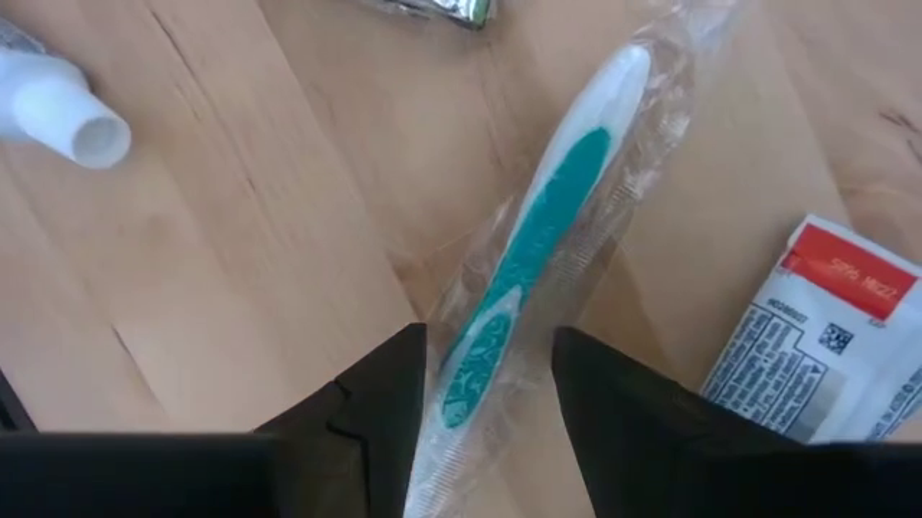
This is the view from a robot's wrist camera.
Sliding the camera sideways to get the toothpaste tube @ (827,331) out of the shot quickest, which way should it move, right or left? left
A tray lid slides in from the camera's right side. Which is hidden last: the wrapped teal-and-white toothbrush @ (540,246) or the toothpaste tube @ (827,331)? the wrapped teal-and-white toothbrush
